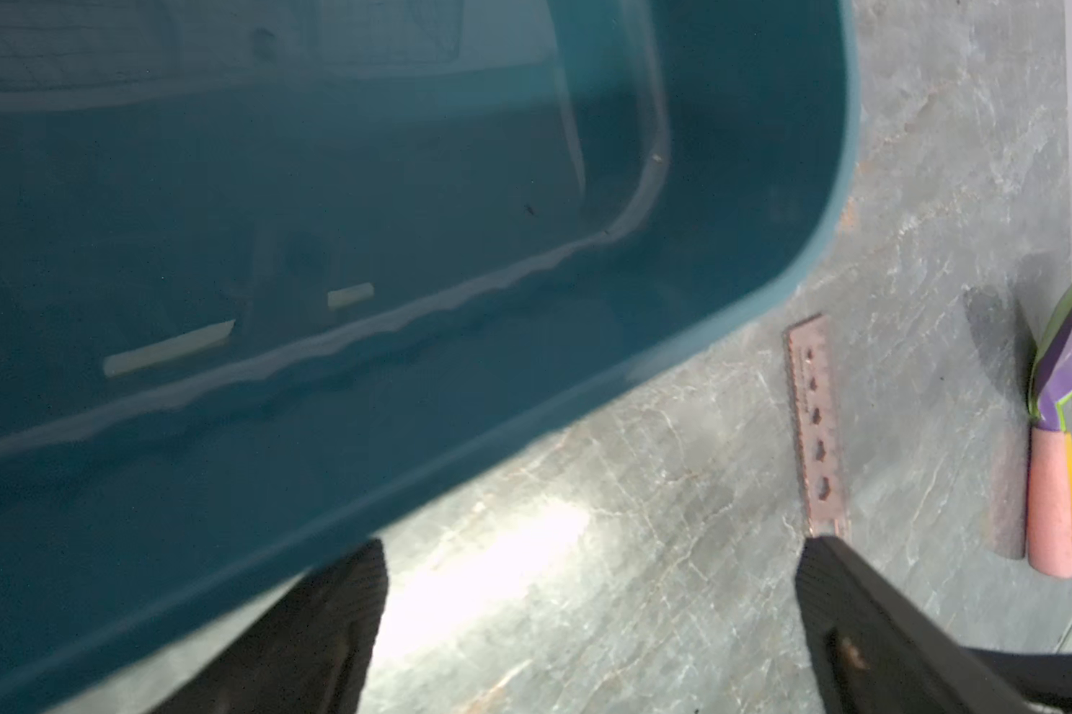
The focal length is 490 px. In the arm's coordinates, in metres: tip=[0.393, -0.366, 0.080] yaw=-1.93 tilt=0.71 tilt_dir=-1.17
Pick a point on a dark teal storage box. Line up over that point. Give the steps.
Dark teal storage box: pixel (300, 229)
Where the gripper would land: (479, 468)
Error right in the picture ≈ -0.046 m
Error up in the picture ≈ 0.064 m
Picture right, in the arm's axes = (cos(yaw), sin(yaw)) = (cos(-1.93), sin(-1.93)) = (-0.352, -0.936)
Picture up, in the arm's axes = (-sin(yaw), cos(yaw)) = (0.936, -0.352)
Move = error right · picture right + error up · picture up = -0.046 · (-0.352, -0.936) + 0.064 · (0.936, -0.352) = (0.076, 0.021) m
New position = tip + move = (0.393, -0.366) + (0.076, 0.021) = (0.469, -0.345) m
Length of the move = √(0.076² + 0.021²) = 0.079 m
Lined up already (within 0.02 m)? 0.079 ≥ 0.02, so no
